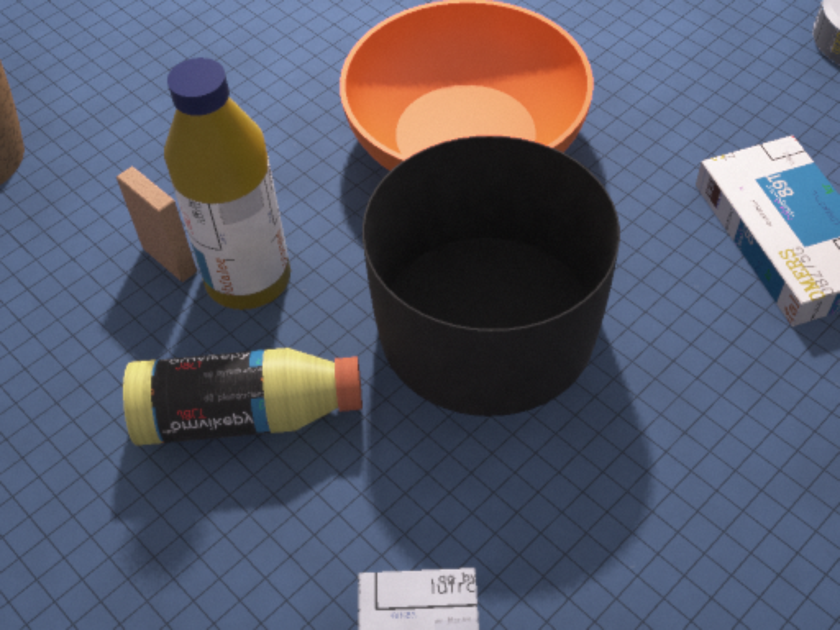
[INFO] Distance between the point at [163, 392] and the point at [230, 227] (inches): 4.0
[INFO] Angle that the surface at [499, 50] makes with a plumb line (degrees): 38
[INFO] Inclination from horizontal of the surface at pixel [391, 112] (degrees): 36
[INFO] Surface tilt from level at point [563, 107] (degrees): 49
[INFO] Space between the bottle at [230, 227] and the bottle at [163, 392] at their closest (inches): 2.1
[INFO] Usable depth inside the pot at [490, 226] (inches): 3.5
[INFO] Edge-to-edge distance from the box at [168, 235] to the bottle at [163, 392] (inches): 3.1
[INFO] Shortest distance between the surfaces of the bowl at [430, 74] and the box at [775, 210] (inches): 3.2
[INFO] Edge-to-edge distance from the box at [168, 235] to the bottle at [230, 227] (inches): 0.2
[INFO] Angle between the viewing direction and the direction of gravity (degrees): 36
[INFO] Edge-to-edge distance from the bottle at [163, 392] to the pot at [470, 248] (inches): 0.7
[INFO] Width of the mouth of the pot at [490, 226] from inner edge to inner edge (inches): 5.5
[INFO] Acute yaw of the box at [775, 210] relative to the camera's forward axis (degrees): 17
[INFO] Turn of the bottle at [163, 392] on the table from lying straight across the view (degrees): 5
